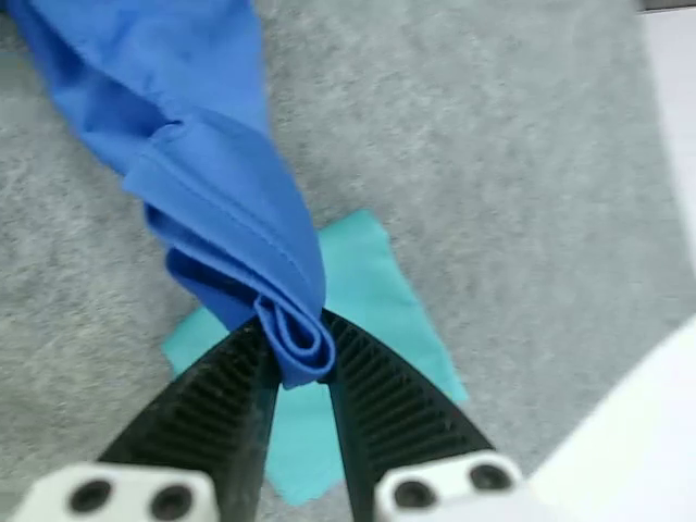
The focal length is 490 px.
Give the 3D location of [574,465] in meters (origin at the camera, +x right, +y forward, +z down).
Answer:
(0.226, 0.484, 0.205)

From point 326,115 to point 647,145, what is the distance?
0.277m

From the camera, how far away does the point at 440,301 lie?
0.362 meters

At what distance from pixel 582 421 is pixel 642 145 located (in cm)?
26.7

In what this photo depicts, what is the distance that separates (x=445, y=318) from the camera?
369 millimetres

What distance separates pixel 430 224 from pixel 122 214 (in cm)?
19.2

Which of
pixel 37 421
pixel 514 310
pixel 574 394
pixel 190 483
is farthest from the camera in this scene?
pixel 574 394

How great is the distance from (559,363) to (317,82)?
329mm

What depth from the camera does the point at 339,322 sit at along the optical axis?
0.428ft

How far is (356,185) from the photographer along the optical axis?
12.07 inches

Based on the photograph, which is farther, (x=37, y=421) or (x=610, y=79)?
(x=610, y=79)

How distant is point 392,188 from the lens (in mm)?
319

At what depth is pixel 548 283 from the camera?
1.326 ft

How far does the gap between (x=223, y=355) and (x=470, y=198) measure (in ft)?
0.879

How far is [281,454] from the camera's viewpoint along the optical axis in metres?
0.318

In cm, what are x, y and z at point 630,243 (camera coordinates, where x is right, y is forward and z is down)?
(24.9, 43.0, -1.1)

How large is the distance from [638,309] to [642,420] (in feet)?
0.363

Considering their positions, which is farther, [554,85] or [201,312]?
[554,85]

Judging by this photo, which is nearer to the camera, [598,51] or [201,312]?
[201,312]

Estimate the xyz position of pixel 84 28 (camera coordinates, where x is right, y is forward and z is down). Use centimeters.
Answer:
(-10.0, 19.2, -8.8)

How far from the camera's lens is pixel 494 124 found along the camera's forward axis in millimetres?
336

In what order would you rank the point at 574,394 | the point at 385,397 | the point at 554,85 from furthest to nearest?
the point at 574,394
the point at 554,85
the point at 385,397

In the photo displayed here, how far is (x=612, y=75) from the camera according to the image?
36.0 cm
